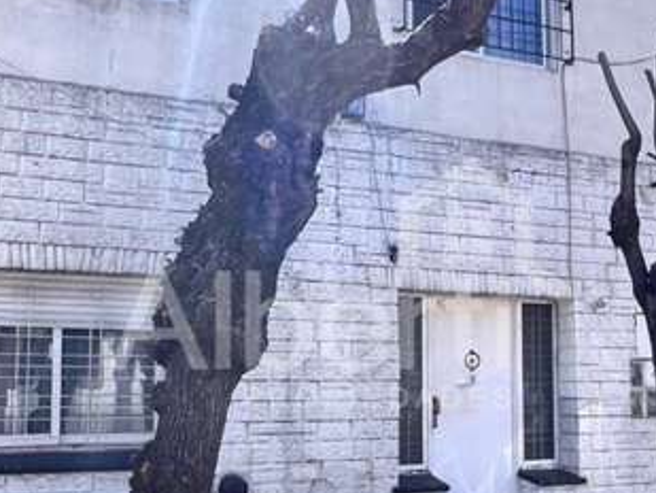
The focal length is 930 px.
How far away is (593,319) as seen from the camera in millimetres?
8741

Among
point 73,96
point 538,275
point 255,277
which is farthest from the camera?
point 538,275

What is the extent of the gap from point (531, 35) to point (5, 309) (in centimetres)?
554

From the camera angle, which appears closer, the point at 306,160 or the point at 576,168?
the point at 306,160

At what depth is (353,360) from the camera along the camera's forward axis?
770 centimetres

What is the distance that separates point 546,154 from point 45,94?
14.9 feet

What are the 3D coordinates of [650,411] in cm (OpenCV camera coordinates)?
(309, 157, 877)

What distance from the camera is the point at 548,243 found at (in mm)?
8691

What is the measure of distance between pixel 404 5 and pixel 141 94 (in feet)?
8.63

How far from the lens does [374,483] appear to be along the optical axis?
25.0 feet

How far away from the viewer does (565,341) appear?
8.69 metres

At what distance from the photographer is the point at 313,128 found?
4.61 metres

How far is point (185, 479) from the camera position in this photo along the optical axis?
4258mm

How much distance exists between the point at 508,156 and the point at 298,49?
14.5ft

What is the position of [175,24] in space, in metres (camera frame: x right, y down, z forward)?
(-1.20, -1.75, 7.45)

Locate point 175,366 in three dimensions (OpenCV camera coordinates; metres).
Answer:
(-0.71, 0.56, 4.35)

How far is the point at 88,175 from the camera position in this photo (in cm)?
701

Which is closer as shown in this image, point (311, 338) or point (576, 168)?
point (311, 338)

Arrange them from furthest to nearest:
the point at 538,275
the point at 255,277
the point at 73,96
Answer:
1. the point at 538,275
2. the point at 73,96
3. the point at 255,277

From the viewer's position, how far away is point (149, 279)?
7.16 metres

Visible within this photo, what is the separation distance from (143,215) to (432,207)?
2.56 metres

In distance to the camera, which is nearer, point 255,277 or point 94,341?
point 255,277

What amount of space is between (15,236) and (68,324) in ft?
2.52
